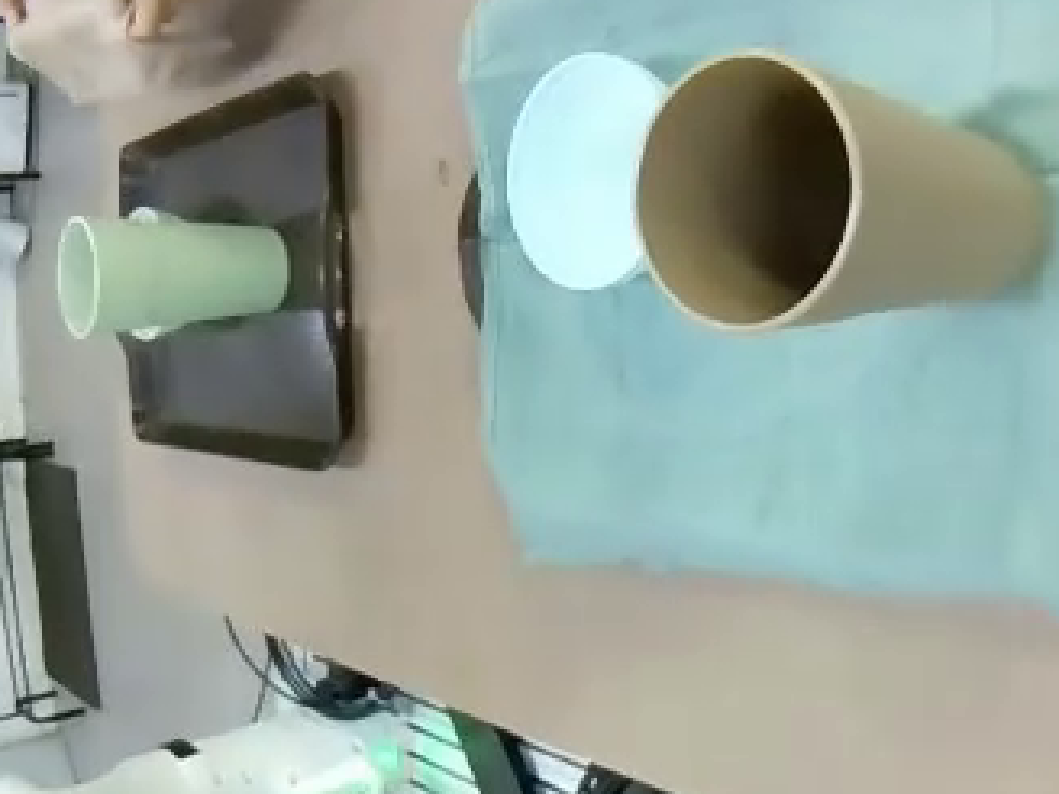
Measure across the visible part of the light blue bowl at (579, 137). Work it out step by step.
Physical size ≈ 11.2 cm
Edge pixels: (566, 285), (596, 54)
Size in pixels = √((596 − 566)² + (285 − 54)²) = 233 px
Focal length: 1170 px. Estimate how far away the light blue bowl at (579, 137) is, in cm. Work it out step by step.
Depth = focal length × physical size ÷ size in pixels = 1170 × 11.2 ÷ 233 = 56.2 cm
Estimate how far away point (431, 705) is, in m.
1.065
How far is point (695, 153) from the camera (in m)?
0.376
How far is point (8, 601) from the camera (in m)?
4.257
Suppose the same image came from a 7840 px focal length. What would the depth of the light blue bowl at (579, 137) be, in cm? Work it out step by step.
Depth = focal length × physical size ÷ size in pixels = 7840 × 11.2 ÷ 233 = 376.9 cm
